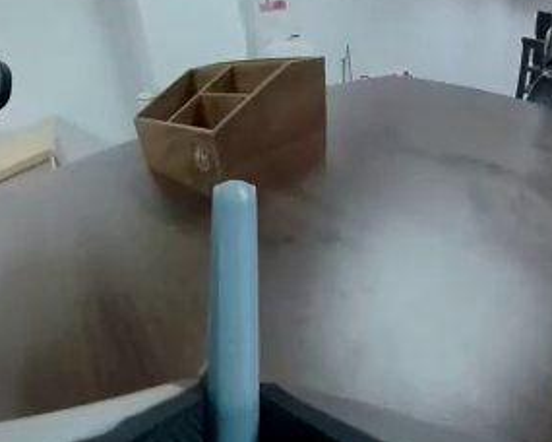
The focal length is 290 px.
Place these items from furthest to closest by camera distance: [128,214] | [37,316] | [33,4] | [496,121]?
[33,4] → [496,121] → [128,214] → [37,316]

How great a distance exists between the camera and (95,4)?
1201 mm

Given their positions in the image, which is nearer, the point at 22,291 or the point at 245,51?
the point at 22,291

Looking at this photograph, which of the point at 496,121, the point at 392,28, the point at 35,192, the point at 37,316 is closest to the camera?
the point at 37,316

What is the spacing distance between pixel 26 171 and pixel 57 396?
72.9cm

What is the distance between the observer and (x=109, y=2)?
123.9 centimetres

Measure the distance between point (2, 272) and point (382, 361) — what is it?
302 millimetres

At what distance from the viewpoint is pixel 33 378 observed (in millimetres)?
114

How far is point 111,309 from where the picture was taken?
6.23 inches

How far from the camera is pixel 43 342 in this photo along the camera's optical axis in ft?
0.45

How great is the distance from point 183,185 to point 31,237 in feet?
0.56

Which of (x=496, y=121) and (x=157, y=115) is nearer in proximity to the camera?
(x=157, y=115)

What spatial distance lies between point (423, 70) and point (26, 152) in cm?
366.7

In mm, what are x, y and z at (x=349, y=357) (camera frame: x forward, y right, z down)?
(128, 36, 63)

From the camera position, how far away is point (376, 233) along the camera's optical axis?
206 millimetres

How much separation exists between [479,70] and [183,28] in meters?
4.50

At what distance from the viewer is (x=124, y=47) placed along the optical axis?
1.39 m

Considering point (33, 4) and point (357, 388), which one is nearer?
point (357, 388)

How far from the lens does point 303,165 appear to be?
30.8 centimetres

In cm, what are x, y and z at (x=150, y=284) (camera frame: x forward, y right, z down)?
(17.6, -8.1, 4.1)

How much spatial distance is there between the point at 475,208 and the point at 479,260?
0.07 meters

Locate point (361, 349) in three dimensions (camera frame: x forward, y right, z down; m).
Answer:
(0.131, 0.042, 0.060)

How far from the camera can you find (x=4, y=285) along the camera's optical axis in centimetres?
17.8
